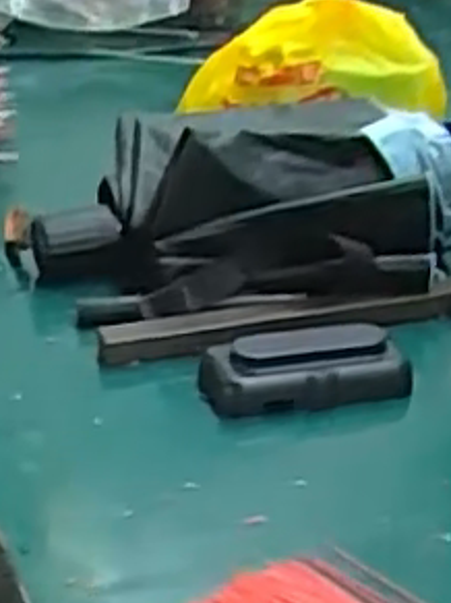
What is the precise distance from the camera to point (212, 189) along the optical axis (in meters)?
0.67

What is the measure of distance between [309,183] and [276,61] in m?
0.19

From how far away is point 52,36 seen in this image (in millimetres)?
1124

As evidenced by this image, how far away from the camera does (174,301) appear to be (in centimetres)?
65.1

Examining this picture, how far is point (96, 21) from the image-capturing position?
111.7 cm

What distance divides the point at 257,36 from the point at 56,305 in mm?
276

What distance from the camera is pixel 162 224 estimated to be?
0.68m

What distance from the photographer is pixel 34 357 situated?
2.054 ft

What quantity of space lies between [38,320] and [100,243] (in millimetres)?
63

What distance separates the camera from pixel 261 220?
669mm

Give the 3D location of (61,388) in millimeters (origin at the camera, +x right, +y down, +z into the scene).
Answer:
(-86, 45, 600)

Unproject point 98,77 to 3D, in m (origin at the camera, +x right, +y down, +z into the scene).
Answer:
(-0.126, -0.218, 1.169)

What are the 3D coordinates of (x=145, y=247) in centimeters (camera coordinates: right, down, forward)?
(-4.7, -3.1, 68.4)

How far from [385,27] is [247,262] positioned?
0.25 m

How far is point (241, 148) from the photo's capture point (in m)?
0.68

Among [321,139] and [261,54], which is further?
[261,54]

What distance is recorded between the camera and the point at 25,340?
2.118ft

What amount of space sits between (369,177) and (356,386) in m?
0.15

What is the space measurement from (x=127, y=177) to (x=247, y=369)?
0.634 feet
